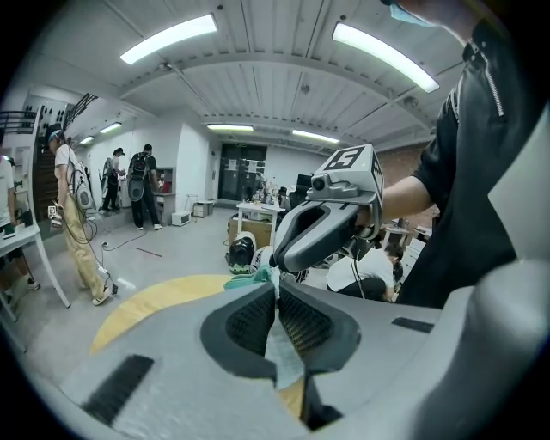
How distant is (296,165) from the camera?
189.48 inches

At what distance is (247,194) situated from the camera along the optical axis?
7.199 ft

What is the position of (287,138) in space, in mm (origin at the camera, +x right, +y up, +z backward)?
(425, 2692, -3954)

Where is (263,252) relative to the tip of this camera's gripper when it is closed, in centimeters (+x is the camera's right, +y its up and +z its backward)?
(-13.8, -33.0, -133.1)

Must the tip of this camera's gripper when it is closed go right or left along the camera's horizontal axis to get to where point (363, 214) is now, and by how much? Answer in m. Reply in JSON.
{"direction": "right", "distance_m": 0.101}

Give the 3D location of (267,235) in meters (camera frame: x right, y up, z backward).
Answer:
(-0.113, -0.261, -2.030)

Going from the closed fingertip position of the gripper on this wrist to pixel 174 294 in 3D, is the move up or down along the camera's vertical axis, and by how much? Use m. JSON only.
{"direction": "down", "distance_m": 0.194}

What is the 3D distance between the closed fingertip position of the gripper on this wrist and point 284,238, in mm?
44

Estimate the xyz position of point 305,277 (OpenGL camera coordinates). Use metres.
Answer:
(0.385, -0.738, -1.524)

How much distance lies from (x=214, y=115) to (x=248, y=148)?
1851mm

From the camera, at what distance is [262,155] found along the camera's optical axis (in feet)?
15.51

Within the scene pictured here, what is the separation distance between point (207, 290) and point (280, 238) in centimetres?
40.6

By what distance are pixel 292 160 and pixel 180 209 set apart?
4.15 metres

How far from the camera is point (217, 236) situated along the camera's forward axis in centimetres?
254.1

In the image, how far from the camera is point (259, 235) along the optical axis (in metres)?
2.03

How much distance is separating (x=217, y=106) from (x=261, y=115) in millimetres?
1171

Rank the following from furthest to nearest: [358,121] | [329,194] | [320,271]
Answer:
[358,121], [320,271], [329,194]

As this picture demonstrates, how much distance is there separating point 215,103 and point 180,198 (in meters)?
2.50

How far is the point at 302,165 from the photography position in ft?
15.80

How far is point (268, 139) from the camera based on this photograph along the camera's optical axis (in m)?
4.34

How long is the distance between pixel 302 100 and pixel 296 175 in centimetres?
290.0

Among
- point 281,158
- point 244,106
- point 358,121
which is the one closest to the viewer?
point 358,121

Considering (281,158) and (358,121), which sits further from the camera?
(281,158)

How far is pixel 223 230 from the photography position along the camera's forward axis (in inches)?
113.13

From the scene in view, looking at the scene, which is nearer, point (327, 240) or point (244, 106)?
point (327, 240)

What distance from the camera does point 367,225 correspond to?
0.494ft

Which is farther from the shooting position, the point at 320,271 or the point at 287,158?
the point at 287,158
